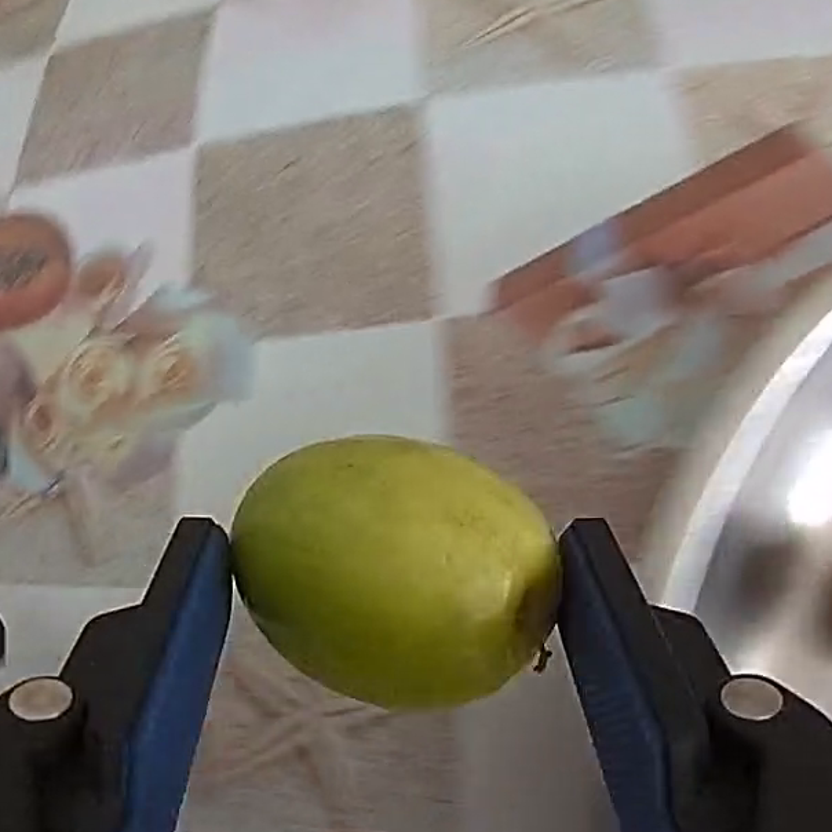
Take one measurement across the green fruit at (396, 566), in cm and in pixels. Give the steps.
Real size ≈ 3.9 cm
Endpoints: (396, 435), (396, 711)
Size in the image = 711 - 435 = 276 px
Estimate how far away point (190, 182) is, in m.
0.233
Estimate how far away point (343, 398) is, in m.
0.198
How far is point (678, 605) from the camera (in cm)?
13.2
